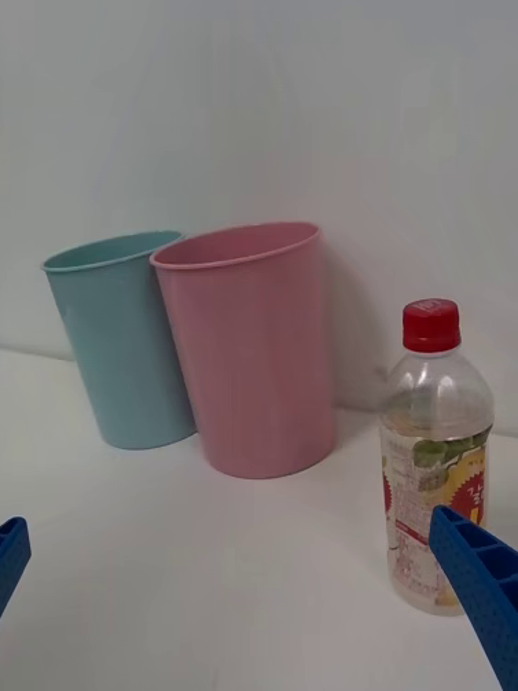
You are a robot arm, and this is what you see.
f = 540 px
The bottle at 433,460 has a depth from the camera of 31.5 cm.
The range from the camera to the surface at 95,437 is 66.0 cm.
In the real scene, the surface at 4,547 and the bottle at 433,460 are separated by 25.4 cm, point to point.
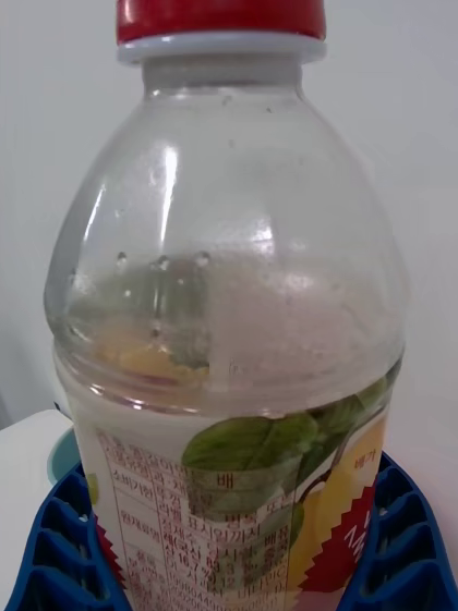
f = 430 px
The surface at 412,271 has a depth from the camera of 26.1 cm.
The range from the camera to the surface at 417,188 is 24.6 cm.
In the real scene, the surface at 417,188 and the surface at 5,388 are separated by 123.1 cm, point to point.
